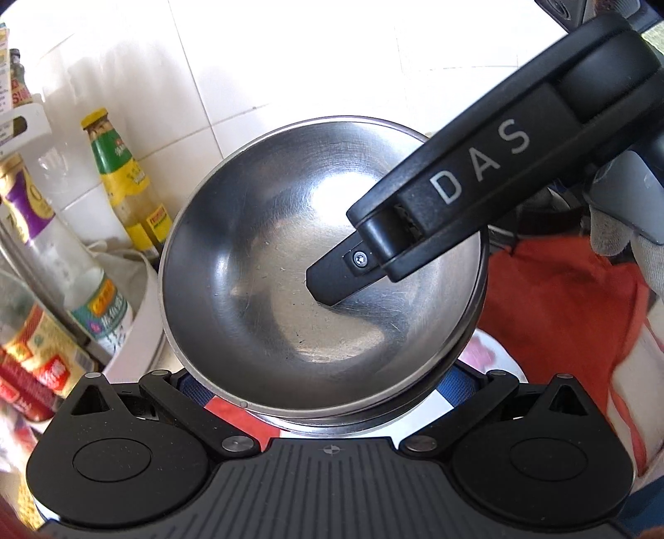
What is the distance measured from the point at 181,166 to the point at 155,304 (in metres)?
0.227

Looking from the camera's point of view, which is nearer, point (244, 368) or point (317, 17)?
point (244, 368)

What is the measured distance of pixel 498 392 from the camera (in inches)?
3.09

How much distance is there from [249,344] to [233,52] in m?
0.433

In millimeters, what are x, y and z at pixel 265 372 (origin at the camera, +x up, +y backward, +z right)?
(-36, -114, -25)

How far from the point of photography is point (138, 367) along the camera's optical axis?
0.922 ft

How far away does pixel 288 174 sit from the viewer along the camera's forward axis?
0.132 metres

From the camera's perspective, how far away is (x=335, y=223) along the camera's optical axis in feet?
0.446

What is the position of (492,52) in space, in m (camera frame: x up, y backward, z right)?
(0.479, -0.454, 0.340)

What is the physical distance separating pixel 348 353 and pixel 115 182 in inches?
15.23

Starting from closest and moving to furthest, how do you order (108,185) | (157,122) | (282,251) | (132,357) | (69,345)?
(282,251) < (69,345) < (132,357) < (108,185) < (157,122)

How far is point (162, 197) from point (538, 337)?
21.03 inches

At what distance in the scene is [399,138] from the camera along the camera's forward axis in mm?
106

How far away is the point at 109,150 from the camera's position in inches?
11.86

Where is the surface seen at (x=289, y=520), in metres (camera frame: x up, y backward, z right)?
(-0.040, -0.040, -0.007)

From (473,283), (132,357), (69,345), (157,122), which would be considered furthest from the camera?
(157,122)

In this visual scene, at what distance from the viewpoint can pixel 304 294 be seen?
13.2 cm

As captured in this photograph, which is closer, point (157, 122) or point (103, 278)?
point (103, 278)

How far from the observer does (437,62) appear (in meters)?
0.448

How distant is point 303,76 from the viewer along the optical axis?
40.4 centimetres

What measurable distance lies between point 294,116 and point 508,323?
16.42 inches

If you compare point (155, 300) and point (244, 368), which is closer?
point (244, 368)

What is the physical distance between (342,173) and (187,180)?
403mm
